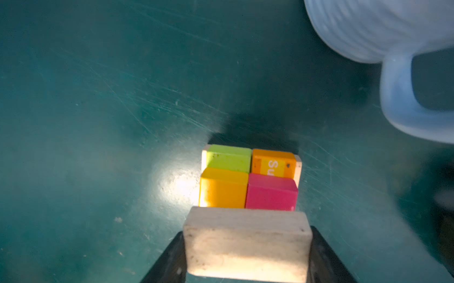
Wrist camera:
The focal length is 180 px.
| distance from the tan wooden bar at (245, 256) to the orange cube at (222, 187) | 0.04 m |
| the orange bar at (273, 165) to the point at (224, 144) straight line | 0.05 m |
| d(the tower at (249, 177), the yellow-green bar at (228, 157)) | 0.02 m |
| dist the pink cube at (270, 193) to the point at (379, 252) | 0.13 m |
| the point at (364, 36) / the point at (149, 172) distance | 0.18 m |
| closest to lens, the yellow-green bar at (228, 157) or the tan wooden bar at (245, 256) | the tan wooden bar |
